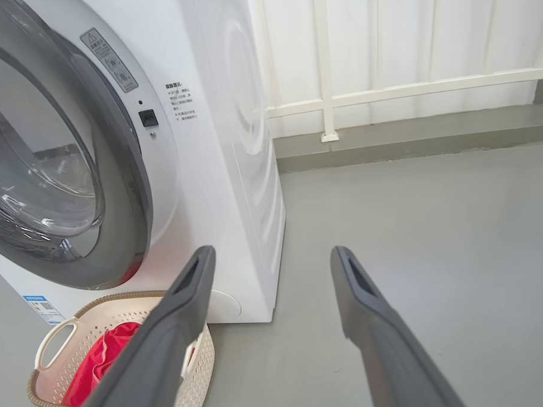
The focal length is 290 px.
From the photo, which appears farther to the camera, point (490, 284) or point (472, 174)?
point (472, 174)

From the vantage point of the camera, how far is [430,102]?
4.601ft

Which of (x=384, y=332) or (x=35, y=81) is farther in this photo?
(x=35, y=81)

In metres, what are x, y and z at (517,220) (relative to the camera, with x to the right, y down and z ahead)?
(0.686, 0.047, 0.819)

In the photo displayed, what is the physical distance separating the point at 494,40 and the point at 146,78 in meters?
1.365

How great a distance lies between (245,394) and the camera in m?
0.526

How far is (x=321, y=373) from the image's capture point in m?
0.538

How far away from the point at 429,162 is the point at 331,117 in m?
0.452

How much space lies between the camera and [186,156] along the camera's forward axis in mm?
438

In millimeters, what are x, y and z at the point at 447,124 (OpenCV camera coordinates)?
(757, -342, 1311)

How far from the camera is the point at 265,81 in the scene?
134.6 centimetres

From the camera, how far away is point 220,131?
17.14 inches

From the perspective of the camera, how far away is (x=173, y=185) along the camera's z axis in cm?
47.9

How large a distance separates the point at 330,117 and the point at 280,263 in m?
0.802

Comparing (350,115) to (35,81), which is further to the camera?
(350,115)

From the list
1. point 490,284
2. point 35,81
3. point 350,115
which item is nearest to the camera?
point 35,81

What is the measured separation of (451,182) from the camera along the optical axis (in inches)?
41.05

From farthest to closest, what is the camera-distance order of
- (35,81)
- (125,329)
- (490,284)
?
(490,284) → (125,329) → (35,81)

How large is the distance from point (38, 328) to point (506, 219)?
1.366 meters

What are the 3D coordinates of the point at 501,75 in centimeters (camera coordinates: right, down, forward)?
(91.6, -50.9, 121.0)

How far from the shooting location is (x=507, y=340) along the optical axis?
21.03 inches

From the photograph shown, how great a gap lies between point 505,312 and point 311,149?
932 mm

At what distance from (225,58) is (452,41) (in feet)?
3.728
